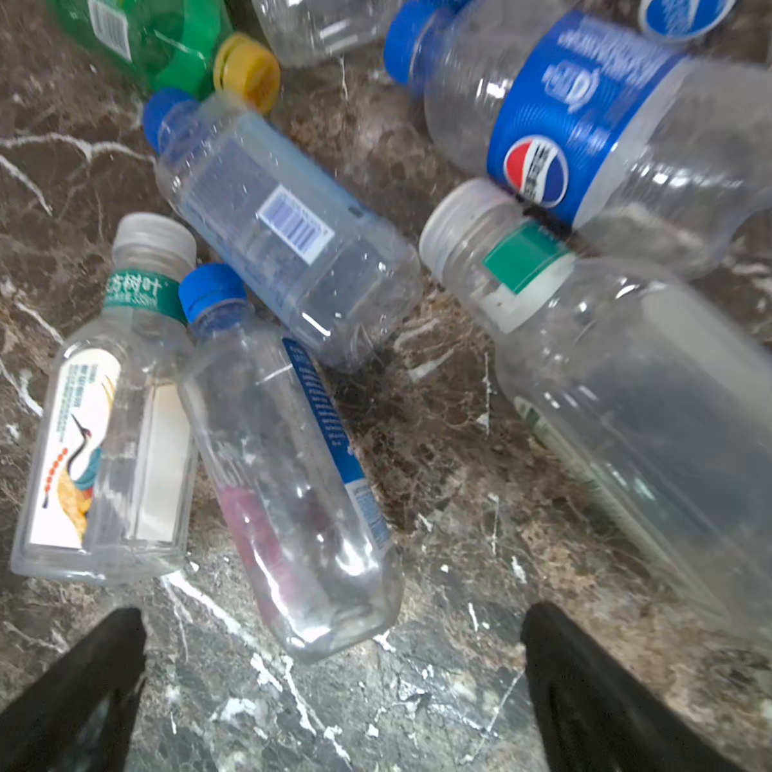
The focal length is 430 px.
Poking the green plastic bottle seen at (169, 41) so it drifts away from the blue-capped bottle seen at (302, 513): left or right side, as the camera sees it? right
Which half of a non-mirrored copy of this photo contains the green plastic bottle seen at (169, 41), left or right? left
